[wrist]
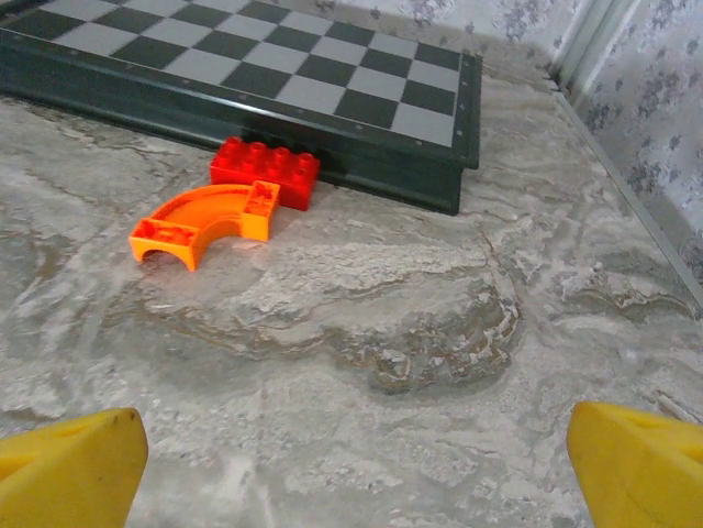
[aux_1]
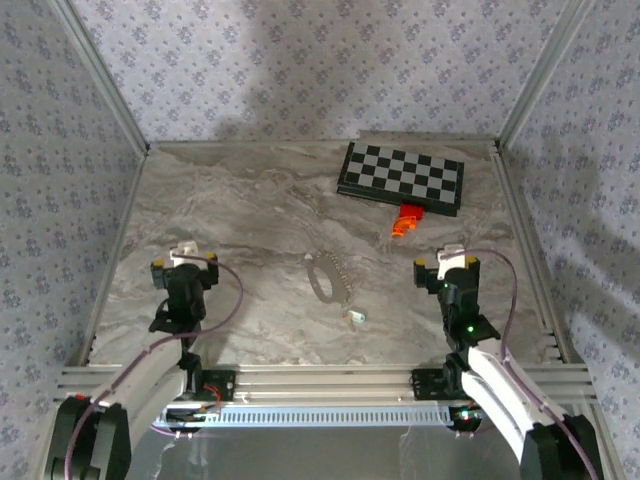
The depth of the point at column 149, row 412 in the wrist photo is 7 inches.
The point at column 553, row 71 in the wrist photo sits 22 inches from the camera.
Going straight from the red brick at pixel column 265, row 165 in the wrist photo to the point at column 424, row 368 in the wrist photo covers 6 inches.
